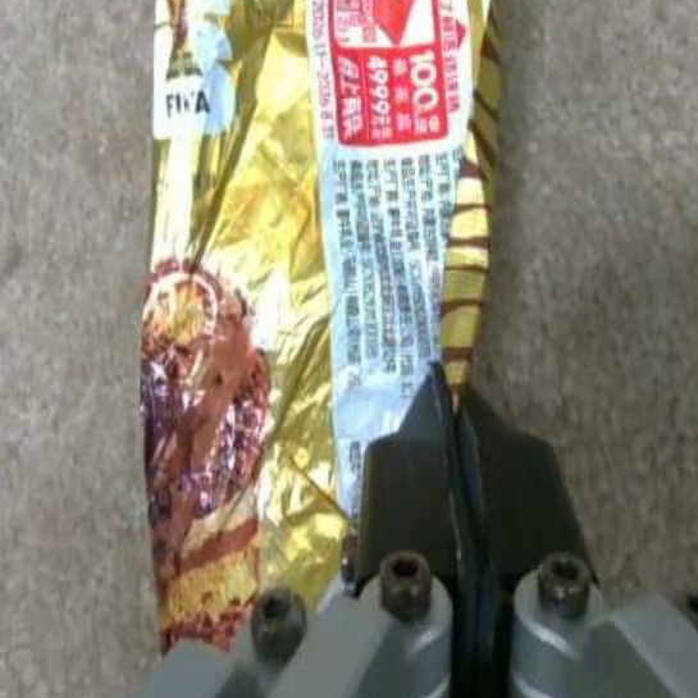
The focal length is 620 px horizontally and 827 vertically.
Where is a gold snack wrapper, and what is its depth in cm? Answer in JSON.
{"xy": [324, 105], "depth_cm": 14.1}
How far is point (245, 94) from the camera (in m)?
0.14
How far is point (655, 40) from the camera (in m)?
0.15
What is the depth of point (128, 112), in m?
0.17
